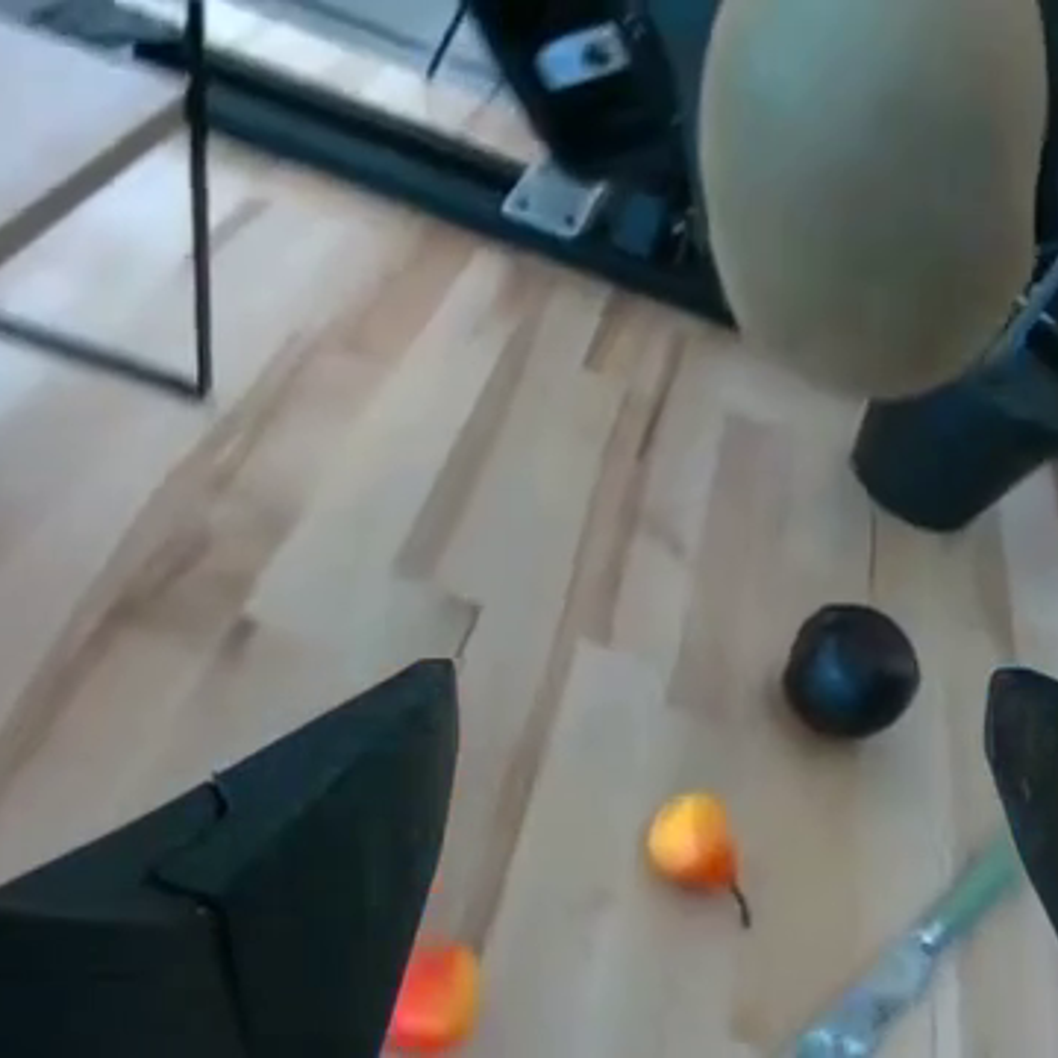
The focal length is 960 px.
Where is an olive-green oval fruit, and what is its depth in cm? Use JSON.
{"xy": [871, 130], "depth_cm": 11.7}
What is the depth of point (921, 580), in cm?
51.0
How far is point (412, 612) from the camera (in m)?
0.397
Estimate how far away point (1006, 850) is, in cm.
39.9
